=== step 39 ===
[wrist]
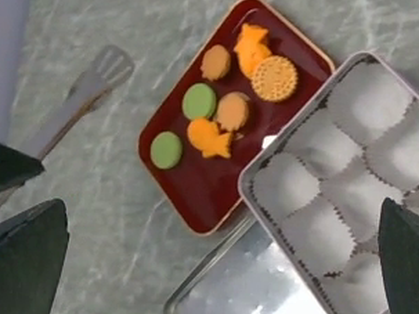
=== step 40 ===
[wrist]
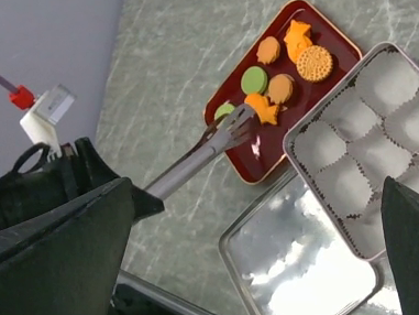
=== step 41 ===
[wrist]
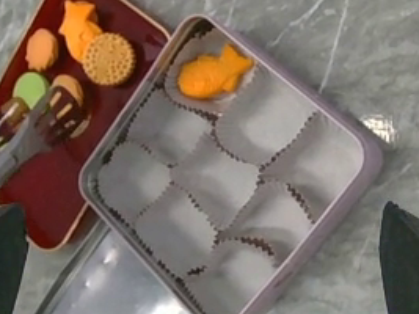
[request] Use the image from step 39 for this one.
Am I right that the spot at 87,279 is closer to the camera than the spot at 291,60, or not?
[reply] Nope.
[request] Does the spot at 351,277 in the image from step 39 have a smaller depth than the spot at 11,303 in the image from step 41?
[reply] Nope.
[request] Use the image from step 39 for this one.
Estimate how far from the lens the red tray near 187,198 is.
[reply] ~63.5 centimeters.
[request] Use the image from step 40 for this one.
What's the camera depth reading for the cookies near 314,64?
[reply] ~55.1 centimeters.
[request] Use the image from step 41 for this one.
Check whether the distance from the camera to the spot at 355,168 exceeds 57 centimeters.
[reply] Nope.
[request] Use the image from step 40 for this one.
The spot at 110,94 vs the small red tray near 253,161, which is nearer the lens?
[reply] The small red tray near 253,161.
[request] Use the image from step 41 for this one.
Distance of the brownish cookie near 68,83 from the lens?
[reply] ~57.9 centimeters.
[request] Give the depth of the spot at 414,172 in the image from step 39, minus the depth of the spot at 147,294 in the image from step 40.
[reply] -27.6 centimeters.
